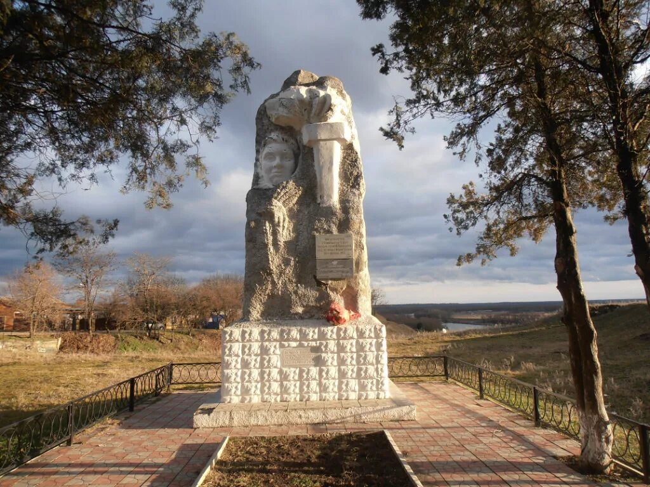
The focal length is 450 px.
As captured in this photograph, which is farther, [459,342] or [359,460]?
[459,342]

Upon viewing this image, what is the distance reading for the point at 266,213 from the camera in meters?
7.04

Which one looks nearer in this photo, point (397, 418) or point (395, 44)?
point (395, 44)

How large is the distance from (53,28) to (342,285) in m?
4.84

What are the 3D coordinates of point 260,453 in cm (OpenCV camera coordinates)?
(-68, 223, 474)

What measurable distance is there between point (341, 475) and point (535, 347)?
16.4m

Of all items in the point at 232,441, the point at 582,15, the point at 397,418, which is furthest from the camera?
the point at 397,418

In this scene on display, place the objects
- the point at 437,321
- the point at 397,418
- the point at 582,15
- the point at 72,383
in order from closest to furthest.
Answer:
the point at 582,15 → the point at 397,418 → the point at 72,383 → the point at 437,321

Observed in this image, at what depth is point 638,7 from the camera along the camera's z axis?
4.29 m

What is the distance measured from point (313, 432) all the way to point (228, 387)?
5.12 ft

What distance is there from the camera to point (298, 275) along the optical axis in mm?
7043

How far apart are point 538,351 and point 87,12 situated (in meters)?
16.9

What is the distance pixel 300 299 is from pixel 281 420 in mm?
1786

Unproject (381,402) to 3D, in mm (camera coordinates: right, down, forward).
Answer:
(810, 2294, 6449)

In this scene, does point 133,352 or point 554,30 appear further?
point 133,352

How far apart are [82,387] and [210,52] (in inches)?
327

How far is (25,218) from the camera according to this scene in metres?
5.73

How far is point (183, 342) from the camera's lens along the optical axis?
26688 mm

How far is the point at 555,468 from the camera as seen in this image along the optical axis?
4.43 metres

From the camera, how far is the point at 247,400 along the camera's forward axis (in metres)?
6.52

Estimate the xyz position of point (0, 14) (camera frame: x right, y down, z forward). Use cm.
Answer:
(-254, -180, 350)

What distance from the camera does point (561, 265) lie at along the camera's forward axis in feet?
15.0

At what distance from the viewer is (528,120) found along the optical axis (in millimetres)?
5059
